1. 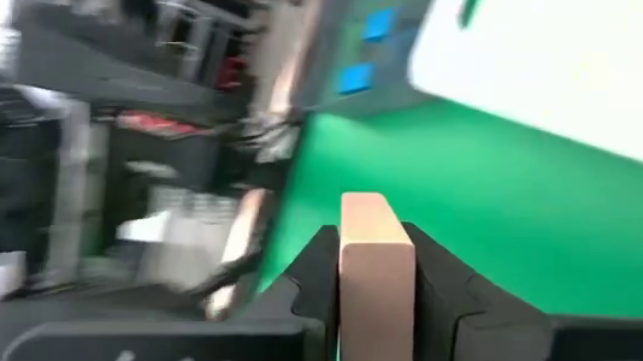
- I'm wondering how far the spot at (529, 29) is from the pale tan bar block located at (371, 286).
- 25.1 centimetres
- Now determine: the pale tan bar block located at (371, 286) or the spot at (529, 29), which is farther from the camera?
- the spot at (529, 29)
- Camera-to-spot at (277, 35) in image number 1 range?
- 351.4 centimetres
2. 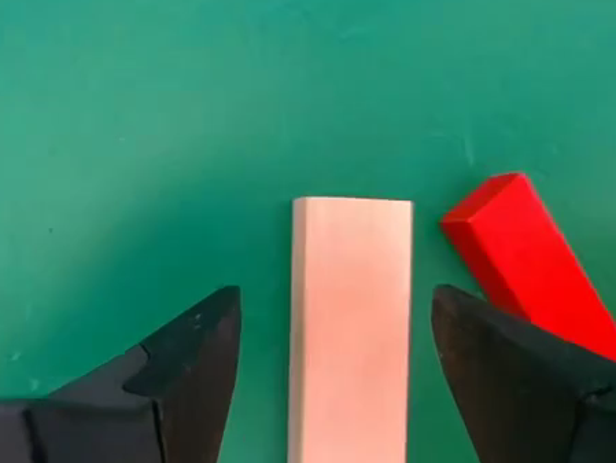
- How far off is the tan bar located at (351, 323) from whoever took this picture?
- 11.4 centimetres
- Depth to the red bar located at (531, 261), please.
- 13.0 centimetres
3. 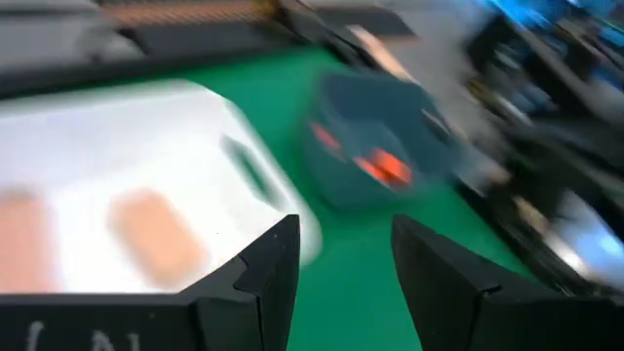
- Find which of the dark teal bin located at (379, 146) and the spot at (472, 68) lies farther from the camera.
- the spot at (472, 68)
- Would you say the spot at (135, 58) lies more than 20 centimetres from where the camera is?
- yes
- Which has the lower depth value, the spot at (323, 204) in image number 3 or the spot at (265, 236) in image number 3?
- the spot at (265, 236) in image number 3
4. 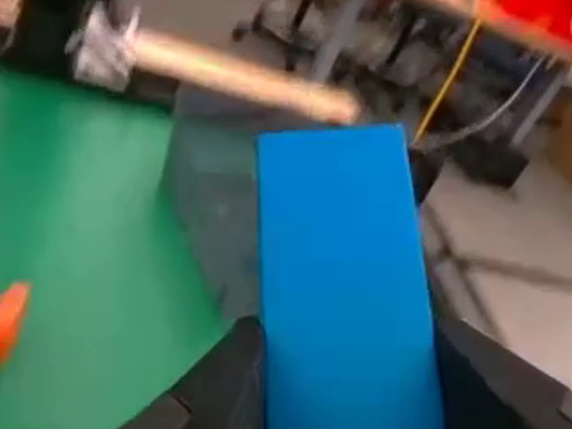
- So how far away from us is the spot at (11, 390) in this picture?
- 30.6 centimetres
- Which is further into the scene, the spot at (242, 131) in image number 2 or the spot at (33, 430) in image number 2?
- the spot at (242, 131) in image number 2
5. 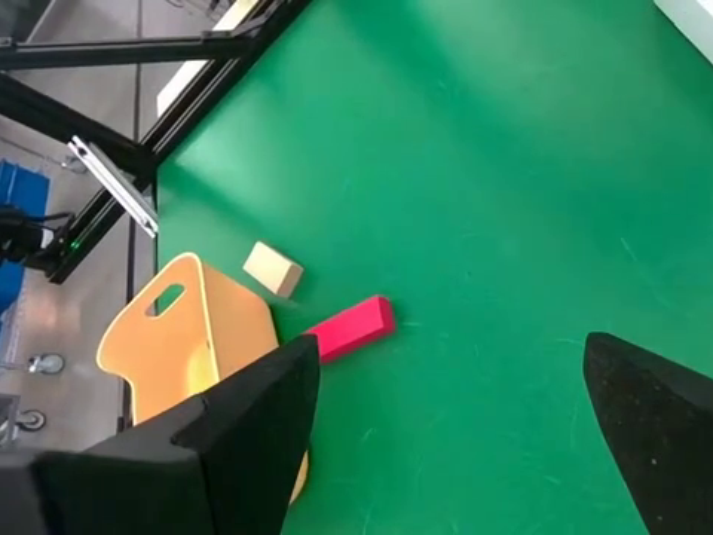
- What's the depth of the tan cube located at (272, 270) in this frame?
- 41.1 centimetres
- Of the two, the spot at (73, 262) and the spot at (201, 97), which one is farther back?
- the spot at (73, 262)
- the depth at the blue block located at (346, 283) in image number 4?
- 10.8 centimetres
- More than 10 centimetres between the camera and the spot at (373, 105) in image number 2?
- yes
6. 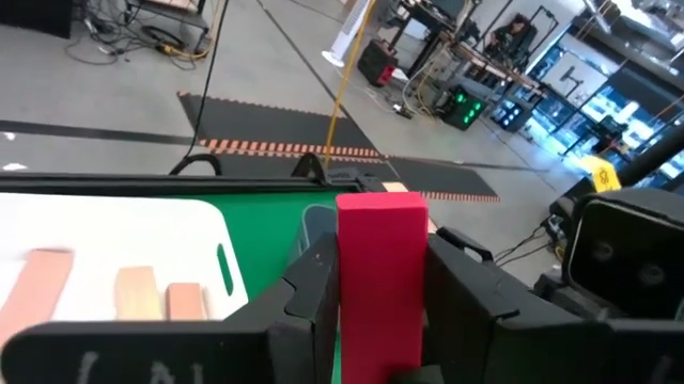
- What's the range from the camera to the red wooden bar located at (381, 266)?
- 9.7 centimetres
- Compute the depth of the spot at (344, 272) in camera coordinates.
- 9.8 centimetres
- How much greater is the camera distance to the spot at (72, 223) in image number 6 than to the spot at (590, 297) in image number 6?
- 13.9 centimetres
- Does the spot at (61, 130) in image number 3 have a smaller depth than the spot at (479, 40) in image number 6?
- yes
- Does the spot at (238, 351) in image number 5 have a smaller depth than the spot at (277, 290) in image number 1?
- no
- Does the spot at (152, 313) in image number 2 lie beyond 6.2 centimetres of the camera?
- yes
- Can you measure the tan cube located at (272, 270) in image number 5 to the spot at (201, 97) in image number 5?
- 35.4 centimetres
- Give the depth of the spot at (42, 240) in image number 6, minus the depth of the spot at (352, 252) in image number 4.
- 17.6 centimetres
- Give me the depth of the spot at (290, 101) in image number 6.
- 263.6 centimetres
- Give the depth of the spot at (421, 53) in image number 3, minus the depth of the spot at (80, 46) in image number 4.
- 216.8 centimetres
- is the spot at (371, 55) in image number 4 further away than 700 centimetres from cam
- no
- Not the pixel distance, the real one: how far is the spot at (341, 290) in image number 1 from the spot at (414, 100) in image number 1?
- 31.3 centimetres
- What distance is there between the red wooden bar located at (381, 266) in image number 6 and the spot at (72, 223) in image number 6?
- 30.9 centimetres
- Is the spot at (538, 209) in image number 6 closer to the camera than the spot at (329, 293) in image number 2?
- no
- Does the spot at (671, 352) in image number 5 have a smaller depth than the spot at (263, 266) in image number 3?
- no
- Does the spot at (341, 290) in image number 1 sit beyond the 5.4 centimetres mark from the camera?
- yes
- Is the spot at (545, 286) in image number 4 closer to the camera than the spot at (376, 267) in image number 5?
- no
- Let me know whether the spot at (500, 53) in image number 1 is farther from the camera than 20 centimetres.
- yes
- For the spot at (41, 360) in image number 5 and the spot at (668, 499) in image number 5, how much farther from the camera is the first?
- 346.6 centimetres
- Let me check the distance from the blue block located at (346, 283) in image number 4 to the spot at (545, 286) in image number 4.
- 264.1 centimetres
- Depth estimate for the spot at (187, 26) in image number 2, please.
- 11.2 centimetres
